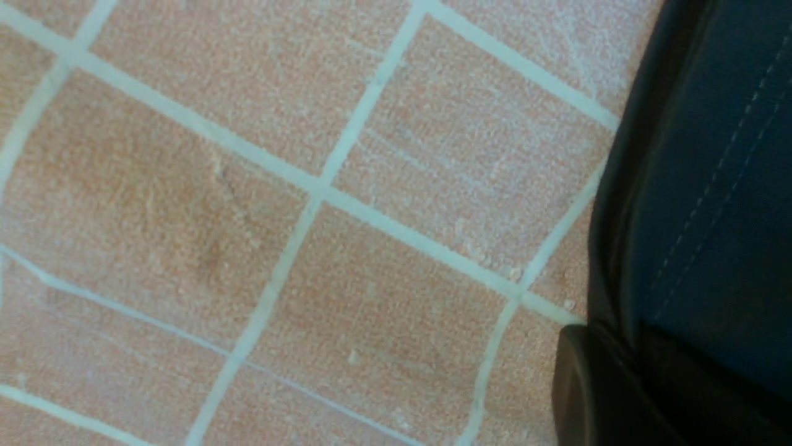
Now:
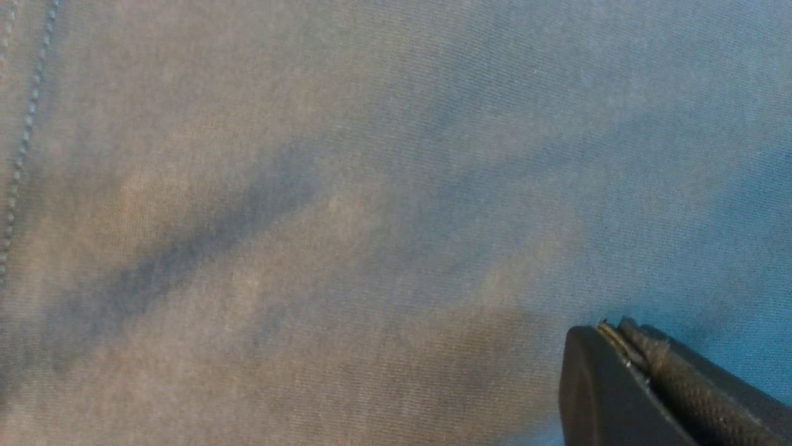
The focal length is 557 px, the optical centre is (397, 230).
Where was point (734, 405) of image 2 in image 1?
on the gripper
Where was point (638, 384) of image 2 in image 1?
on the gripper
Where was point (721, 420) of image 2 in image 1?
on the gripper
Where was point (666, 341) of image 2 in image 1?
on the gripper
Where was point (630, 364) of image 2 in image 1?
on the gripper
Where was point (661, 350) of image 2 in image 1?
on the gripper
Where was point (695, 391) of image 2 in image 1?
on the gripper
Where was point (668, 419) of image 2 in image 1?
on the gripper
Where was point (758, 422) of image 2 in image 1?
on the gripper
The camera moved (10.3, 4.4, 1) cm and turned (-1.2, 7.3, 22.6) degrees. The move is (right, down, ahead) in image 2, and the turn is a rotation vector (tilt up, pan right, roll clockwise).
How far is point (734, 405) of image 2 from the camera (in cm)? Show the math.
Same point in image 1: it moves with the camera, so can't triangulate
Depth by eye ≈ 8.9 cm
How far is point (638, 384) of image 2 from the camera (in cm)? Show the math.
Same point in image 1: it moves with the camera, so can't triangulate
Depth by eye ≈ 9.4 cm
